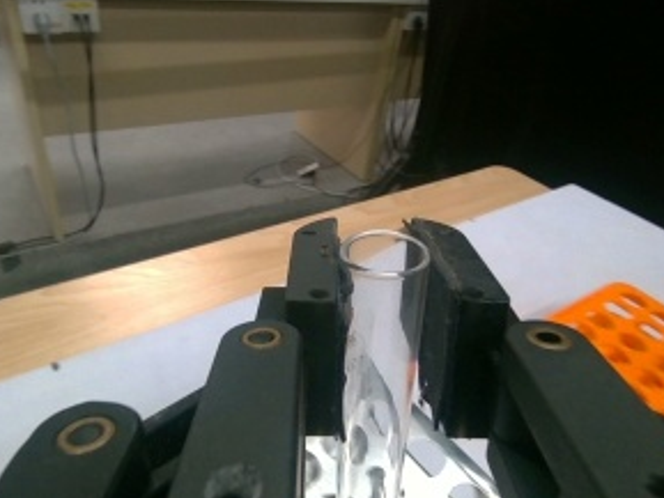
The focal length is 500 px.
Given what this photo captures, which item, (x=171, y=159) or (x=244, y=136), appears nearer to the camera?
(x=171, y=159)

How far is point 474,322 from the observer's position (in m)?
0.080

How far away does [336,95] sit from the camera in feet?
5.855

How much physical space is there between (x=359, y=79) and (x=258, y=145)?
63.8cm

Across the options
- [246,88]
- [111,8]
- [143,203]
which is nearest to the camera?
[111,8]

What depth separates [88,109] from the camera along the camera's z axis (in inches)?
52.91

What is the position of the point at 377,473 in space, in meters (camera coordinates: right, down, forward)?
(0.009, 0.043, 0.094)

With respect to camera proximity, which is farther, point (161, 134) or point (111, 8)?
point (161, 134)

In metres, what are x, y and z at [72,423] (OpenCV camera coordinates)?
(-0.032, 0.021, 0.060)

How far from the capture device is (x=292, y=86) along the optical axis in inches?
65.79

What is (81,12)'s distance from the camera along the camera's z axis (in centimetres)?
121.0

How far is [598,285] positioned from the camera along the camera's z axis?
1.488 feet

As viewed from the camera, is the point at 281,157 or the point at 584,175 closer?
the point at 584,175

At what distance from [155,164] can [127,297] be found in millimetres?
1735

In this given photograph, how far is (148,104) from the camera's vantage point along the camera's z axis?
143.9 cm

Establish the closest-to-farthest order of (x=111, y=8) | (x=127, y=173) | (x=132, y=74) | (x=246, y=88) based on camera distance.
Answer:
1. (x=111, y=8)
2. (x=132, y=74)
3. (x=246, y=88)
4. (x=127, y=173)

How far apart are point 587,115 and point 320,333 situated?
4.407ft

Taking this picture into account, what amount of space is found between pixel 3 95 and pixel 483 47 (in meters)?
2.280

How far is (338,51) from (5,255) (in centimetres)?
121.4

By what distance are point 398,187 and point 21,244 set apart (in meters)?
1.180

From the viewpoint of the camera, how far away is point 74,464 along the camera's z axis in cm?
5.3

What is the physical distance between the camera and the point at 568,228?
53.3 cm

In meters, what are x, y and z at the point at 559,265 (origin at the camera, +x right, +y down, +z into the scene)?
(0.215, 0.015, 0.474)
